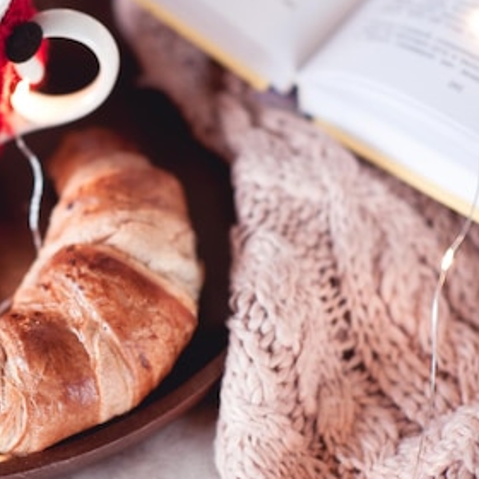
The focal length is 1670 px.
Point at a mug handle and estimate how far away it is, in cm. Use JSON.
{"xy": [69, 101], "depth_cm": 52.4}
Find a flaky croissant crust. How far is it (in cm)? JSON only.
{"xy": [69, 315], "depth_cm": 50.9}
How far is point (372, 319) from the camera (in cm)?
54.3
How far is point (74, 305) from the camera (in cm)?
51.0
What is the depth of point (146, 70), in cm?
59.2
